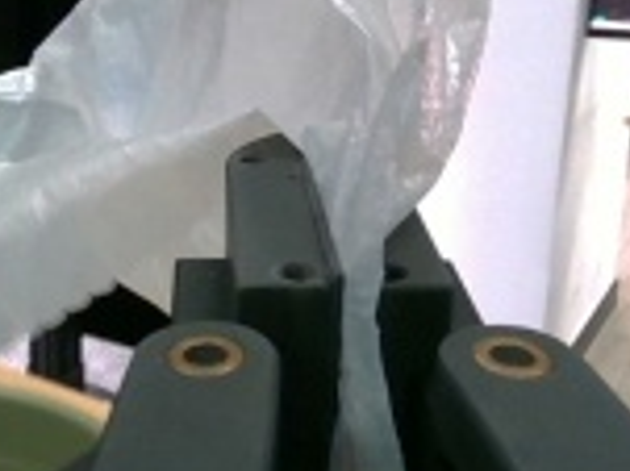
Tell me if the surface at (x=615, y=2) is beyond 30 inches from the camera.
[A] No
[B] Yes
B
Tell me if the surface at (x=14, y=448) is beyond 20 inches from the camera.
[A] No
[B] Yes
A
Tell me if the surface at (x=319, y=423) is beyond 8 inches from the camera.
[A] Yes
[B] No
B
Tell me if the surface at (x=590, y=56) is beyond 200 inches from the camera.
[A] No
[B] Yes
A
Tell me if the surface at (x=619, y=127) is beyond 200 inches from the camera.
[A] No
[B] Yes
A
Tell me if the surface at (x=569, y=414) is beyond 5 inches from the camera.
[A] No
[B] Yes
A
